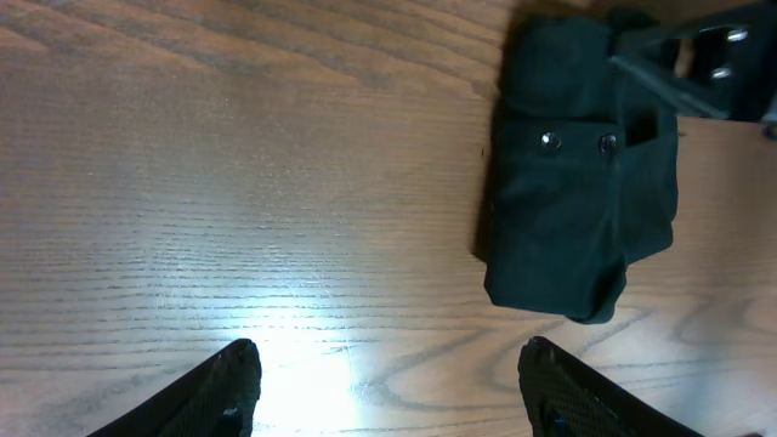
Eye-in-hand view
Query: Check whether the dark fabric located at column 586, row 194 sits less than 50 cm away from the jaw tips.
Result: yes
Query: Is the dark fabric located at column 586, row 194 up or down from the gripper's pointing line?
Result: down
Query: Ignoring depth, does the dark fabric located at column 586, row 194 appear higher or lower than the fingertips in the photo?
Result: higher
